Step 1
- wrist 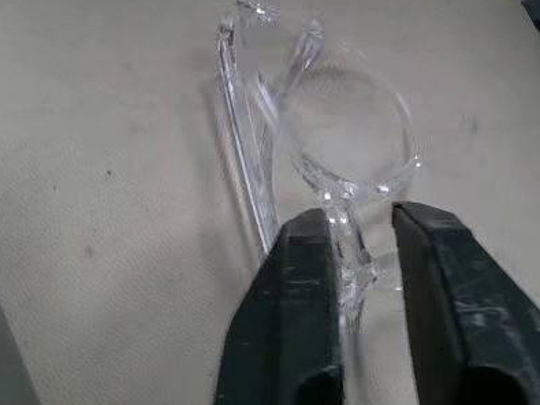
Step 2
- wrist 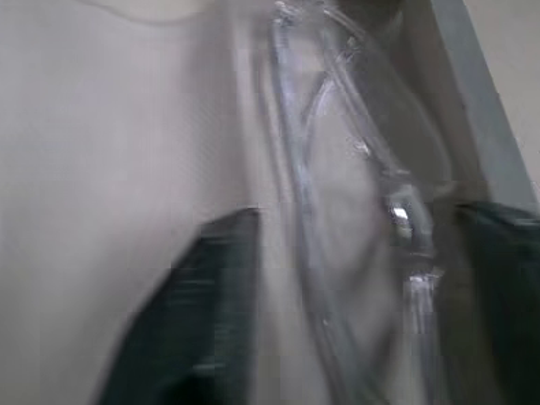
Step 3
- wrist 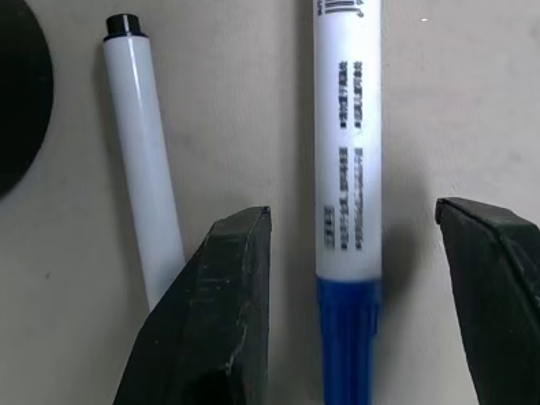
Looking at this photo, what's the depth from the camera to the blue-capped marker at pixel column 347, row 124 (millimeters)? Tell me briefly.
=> I'd estimate 106 millimetres.
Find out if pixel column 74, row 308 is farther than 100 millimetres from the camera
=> Yes
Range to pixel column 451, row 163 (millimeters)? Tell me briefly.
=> It's 111 millimetres away.
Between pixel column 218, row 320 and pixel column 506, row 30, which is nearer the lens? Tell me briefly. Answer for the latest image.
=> Pixel column 218, row 320.
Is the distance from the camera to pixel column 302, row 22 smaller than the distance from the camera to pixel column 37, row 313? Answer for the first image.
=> No
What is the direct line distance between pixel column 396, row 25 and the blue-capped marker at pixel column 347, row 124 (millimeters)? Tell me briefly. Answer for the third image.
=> It's about 24 millimetres.
